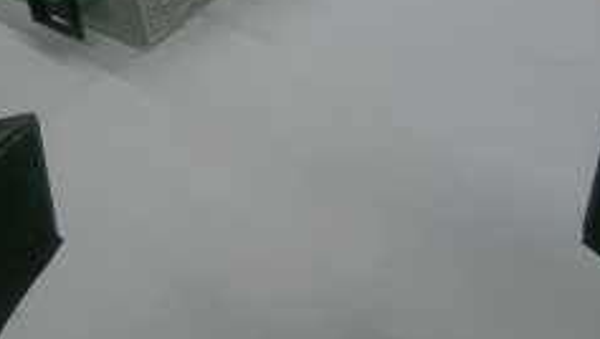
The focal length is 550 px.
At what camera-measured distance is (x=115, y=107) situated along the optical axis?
0.647 feet

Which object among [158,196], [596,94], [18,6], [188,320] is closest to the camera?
[188,320]

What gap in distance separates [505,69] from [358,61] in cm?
5.5

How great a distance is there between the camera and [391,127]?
189mm

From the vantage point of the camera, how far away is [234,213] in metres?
0.17

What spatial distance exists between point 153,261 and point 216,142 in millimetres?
48

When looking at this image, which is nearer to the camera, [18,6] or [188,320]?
[188,320]

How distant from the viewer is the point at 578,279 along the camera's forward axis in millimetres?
150

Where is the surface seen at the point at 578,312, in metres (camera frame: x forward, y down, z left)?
(0.144, 0.036, -0.071)

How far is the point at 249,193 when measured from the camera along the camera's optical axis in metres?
0.17

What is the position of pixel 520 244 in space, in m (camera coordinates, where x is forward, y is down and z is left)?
(0.157, 0.021, -0.062)

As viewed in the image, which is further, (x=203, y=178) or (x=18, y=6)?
(x=18, y=6)

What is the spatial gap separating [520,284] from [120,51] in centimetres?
16.8

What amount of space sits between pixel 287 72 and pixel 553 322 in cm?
12.2

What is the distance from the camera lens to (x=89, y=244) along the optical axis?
15.9 cm

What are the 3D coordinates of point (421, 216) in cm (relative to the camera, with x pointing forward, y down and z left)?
(16.4, 1.4, -3.6)

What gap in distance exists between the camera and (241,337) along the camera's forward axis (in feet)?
0.46

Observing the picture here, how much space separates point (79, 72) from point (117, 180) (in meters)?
0.06

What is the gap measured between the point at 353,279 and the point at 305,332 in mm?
20

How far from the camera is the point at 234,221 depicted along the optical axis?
0.539 feet

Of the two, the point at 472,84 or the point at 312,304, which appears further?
the point at 472,84

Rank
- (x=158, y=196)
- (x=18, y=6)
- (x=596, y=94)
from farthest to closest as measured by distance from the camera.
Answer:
(x=18, y=6) → (x=596, y=94) → (x=158, y=196)

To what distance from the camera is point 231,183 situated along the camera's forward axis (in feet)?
0.57
